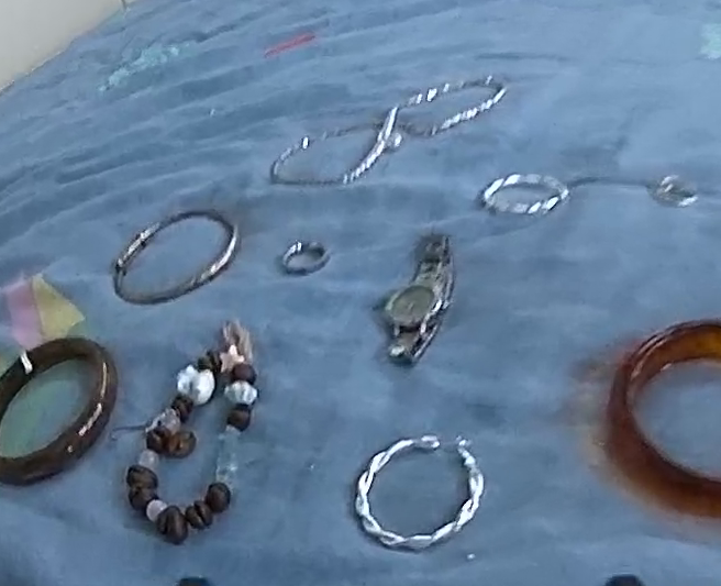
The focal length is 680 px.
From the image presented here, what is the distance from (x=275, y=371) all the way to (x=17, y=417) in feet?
0.416

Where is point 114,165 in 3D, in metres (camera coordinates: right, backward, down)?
(-0.168, -0.439, -0.092)

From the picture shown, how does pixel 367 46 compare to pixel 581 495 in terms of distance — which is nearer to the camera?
pixel 581 495

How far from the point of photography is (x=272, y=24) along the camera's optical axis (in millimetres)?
629

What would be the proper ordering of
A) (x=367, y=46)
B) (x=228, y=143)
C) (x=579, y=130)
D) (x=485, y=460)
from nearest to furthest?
(x=485, y=460)
(x=579, y=130)
(x=228, y=143)
(x=367, y=46)

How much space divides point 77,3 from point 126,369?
4.494ft

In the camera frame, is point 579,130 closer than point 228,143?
Yes

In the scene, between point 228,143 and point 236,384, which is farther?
point 228,143

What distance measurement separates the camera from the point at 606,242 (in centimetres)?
26.8

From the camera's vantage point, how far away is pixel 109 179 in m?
0.423

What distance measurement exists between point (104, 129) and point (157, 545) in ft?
1.276

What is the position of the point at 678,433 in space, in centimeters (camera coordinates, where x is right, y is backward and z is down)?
(10.0, -19.2, 4.2)

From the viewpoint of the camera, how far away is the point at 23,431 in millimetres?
268

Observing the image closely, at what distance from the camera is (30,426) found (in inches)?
10.64

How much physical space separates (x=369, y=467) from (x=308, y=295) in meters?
0.095

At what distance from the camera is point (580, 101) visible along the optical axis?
0.373m

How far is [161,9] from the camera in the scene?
0.858m

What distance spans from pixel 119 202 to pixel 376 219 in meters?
0.174

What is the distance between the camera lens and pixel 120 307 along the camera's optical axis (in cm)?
31.6

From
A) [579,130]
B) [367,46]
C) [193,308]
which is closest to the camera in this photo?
[193,308]

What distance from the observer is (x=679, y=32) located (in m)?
0.465

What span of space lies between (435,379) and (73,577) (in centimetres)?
14.7

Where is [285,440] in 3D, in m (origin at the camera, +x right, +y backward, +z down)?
(-0.027, -0.233, 0.051)
